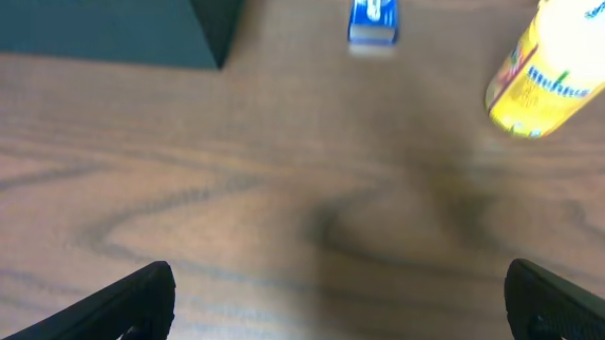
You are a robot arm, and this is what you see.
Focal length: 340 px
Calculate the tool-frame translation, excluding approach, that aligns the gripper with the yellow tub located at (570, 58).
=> 12.5 centimetres to the right, 4.6 centimetres up
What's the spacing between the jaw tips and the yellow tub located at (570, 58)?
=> approx 17.7 centimetres
